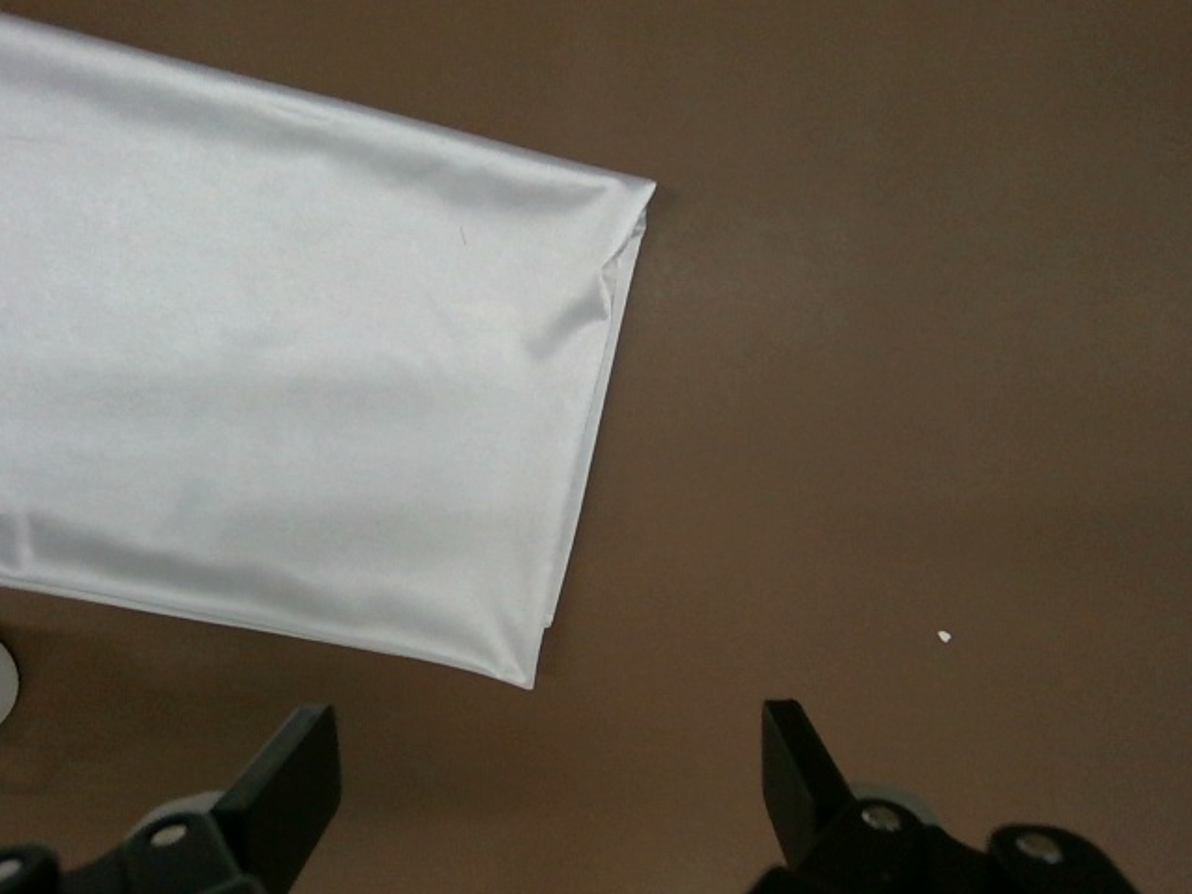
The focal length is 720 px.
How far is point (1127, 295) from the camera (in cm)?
50.2
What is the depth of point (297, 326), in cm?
46.7
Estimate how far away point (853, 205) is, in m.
0.480
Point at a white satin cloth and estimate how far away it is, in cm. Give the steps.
Location: (308, 326)
Endpoints: (208, 621), (327, 100)
Apparent size = √((327 − 208)² + (621 − 100)²) = 534 px
Actual size ≈ 35.0 cm
Distance = focal length × actual size / apparent size = 720 × 35.0 / 534 = 47.2 cm
